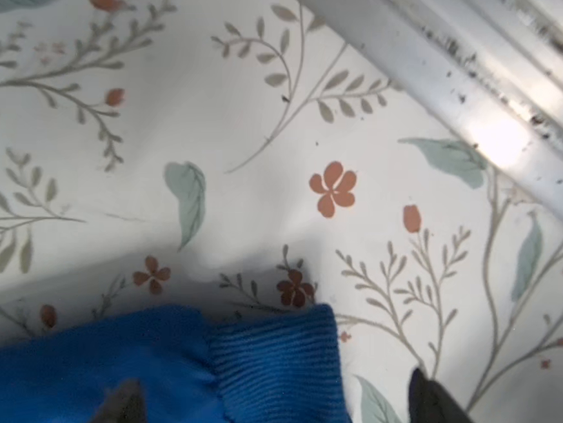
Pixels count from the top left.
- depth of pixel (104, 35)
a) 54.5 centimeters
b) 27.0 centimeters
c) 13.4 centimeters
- c)
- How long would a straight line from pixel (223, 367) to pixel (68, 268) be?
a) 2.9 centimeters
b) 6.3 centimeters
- b)
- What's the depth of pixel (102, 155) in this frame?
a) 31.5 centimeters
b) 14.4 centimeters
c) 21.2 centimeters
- b)
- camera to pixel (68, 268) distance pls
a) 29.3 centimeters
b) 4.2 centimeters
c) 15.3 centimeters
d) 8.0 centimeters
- c)
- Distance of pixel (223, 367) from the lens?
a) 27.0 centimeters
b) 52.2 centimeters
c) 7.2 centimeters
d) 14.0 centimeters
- d)
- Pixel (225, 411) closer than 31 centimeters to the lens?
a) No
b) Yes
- b)
